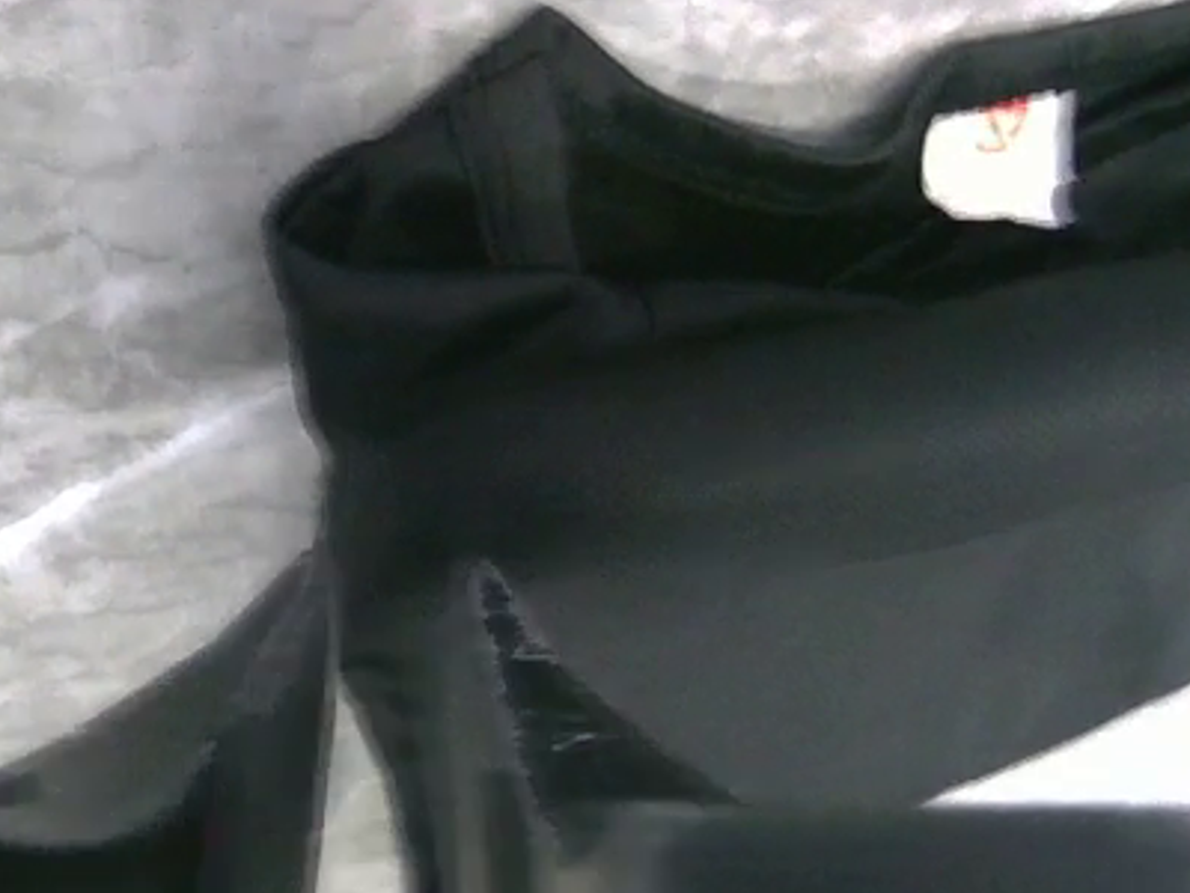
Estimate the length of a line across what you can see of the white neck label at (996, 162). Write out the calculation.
True size ≈ 2.2 cm
Opposite edges: (995, 220), (998, 107)
Size in pixels = √((998 − 995)² + (220 − 107)²) = 113 px
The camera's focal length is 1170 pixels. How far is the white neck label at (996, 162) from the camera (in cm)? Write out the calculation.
Distance = focal length × true size / size in pixels = 1170 × 2.2 / 113 = 22.8 cm
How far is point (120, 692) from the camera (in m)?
0.202
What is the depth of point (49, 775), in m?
0.078
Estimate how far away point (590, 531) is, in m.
0.192
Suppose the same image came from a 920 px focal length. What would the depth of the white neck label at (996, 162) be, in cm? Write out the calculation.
Distance = focal length × true size / size in pixels = 920 × 2.2 / 113 = 17.9 cm
